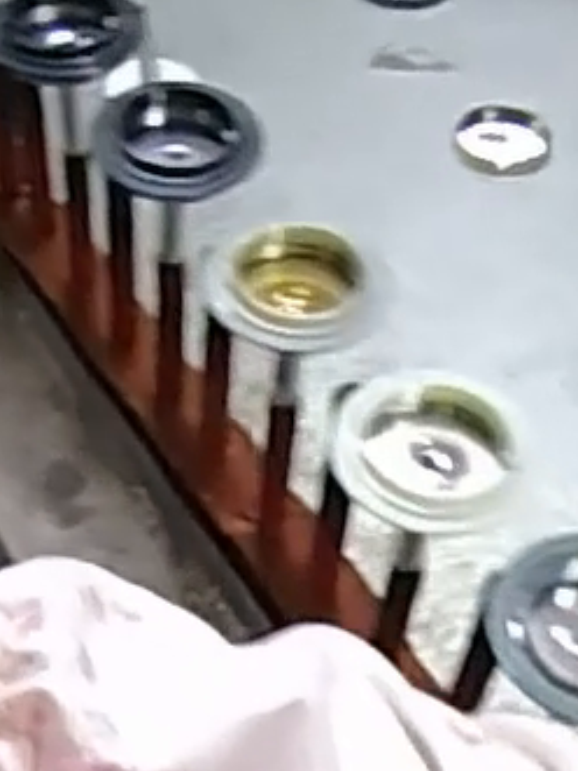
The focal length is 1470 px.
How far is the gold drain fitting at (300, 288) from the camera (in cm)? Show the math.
Edge pixels: (202, 288), (377, 288)
Actual size: about 7.7 cm
Size in pixels = 377 - 202 = 175 px
Distance = focal length * actual size / size in pixels = 1470 * 7.7 / 175 = 64.7 cm
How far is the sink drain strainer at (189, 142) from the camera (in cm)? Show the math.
Edge pixels: (94, 142), (264, 142)
Actual size: about 8.1 cm
Size in pixels = 264 - 94 = 170 px
Distance = focal length * actual size / size in pixels = 1470 * 8.1 / 170 = 70.0 cm
